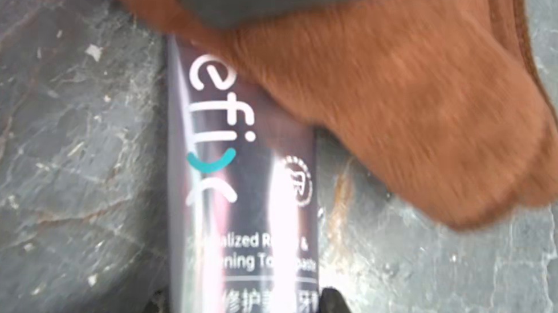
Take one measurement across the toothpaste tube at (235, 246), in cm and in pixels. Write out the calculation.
Physical span: about 3.5 cm
Endpoints: (169, 246), (318, 246)
Span in pixels = 318 - 169 = 149 px
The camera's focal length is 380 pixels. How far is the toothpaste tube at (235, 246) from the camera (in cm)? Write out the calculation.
Depth = focal length * physical span / span in pixels = 380 * 3.5 / 149 = 8.9 cm
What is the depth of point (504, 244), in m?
0.135
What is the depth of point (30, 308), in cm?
9.0
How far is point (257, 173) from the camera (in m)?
0.089
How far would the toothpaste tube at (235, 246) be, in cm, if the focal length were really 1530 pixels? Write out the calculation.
Depth = focal length * physical span / span in pixels = 1530 * 3.5 / 149 = 35.9 cm
